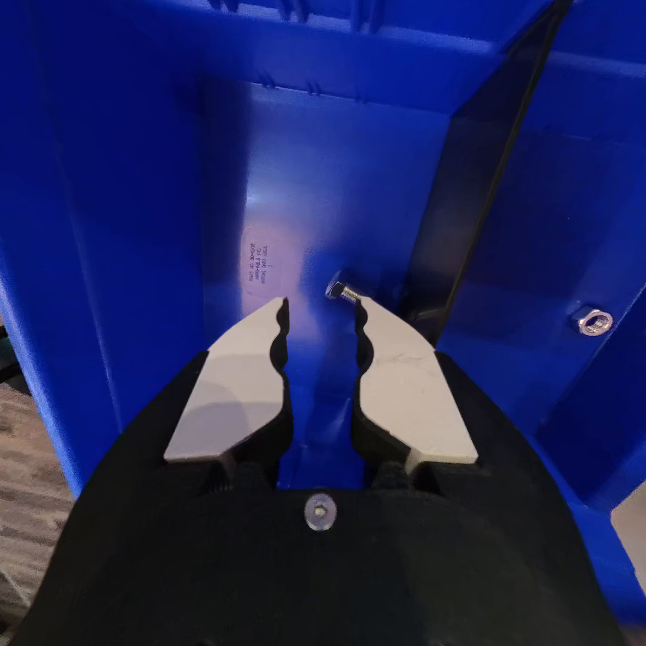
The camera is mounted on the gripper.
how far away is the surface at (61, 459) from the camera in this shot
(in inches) 4.8
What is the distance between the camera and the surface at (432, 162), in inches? 5.6
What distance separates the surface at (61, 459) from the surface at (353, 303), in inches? 6.6
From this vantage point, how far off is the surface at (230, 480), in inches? 2.6
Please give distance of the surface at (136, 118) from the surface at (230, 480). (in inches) 5.3
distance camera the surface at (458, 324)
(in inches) 7.0
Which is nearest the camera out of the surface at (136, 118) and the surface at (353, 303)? surface at (136, 118)
